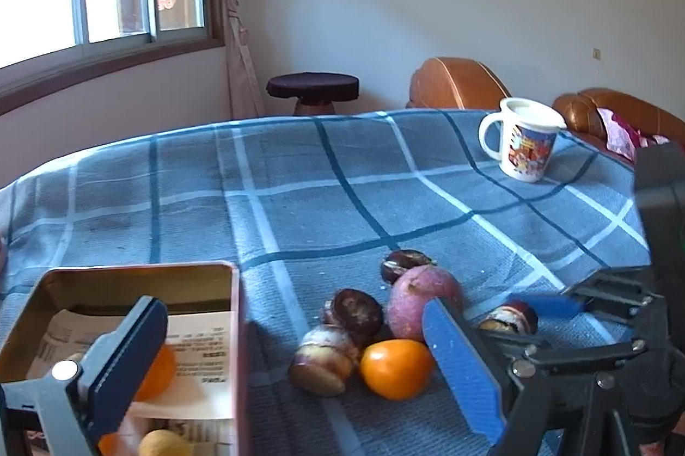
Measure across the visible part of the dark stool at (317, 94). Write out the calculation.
Physical size: about 56.6 cm
Edge pixels: (268, 94), (358, 94)
Apparent size = 358 - 268 = 90 px
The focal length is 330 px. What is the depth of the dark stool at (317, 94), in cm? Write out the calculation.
Depth = focal length * physical size / apparent size = 330 * 56.6 / 90 = 207.5 cm
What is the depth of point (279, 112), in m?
2.411
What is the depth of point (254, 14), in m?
2.235
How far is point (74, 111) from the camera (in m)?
1.055
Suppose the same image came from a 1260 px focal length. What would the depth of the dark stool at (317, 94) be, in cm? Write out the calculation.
Depth = focal length * physical size / apparent size = 1260 * 56.6 / 90 = 792.4 cm
